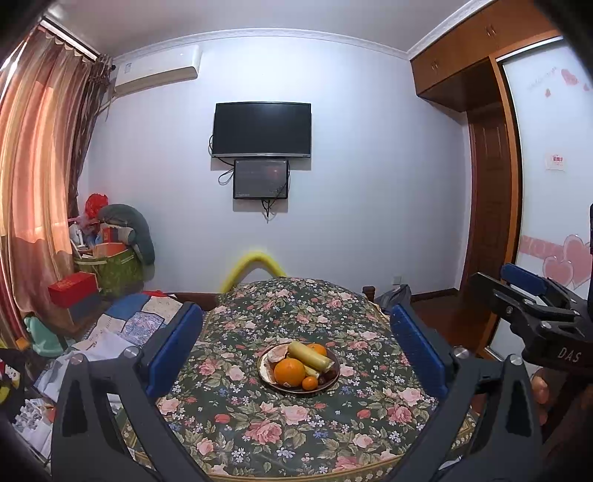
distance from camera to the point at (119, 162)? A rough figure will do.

146 cm.

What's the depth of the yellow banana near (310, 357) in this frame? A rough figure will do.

46 cm.

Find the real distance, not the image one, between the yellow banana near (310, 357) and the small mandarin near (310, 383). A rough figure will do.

6 cm.

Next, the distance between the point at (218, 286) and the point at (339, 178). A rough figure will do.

130 cm.

